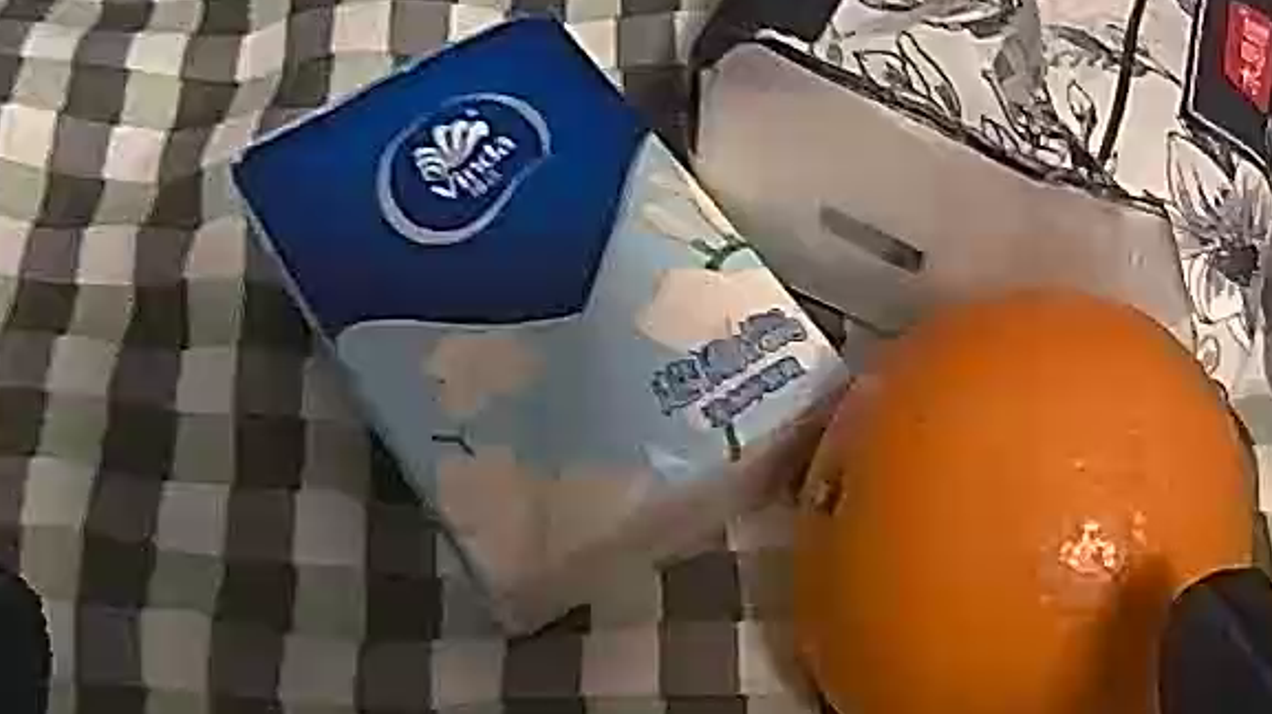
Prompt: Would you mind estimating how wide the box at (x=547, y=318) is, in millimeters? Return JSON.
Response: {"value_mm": 52}

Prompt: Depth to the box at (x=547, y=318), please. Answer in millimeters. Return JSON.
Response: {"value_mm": 166}

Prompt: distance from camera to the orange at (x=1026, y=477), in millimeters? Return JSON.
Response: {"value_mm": 126}

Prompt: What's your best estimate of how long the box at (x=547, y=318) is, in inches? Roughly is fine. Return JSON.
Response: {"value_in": 3}

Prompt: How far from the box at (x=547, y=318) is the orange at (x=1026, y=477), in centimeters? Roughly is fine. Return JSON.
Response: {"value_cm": 6}

